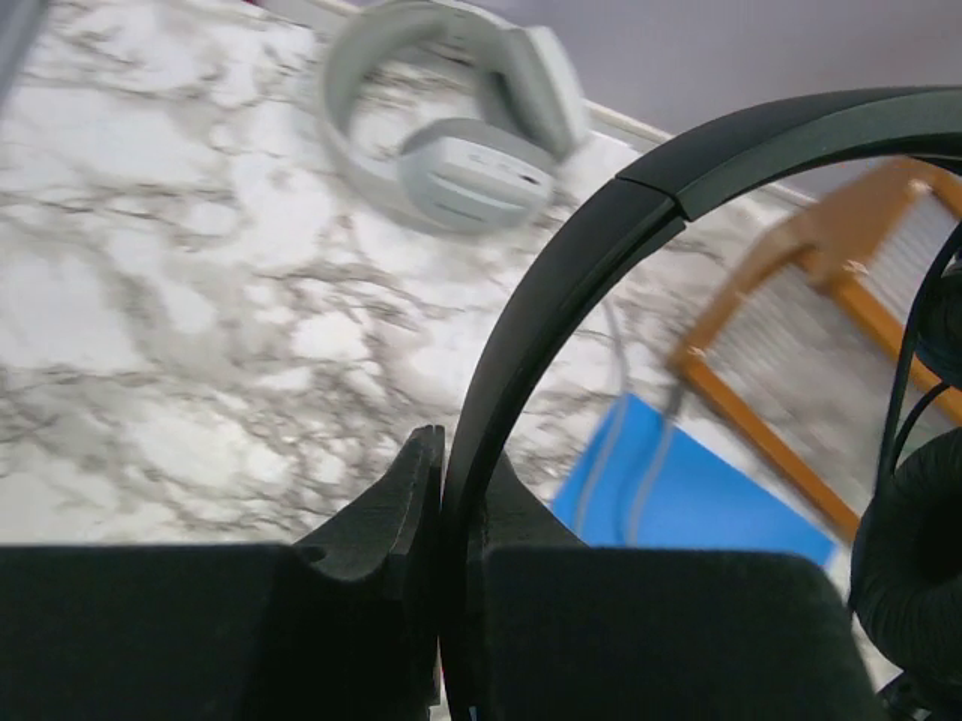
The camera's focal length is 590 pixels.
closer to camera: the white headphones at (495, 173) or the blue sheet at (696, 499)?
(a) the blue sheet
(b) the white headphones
(b) the white headphones
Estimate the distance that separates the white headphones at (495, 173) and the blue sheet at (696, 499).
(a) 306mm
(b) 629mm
(a) 306mm
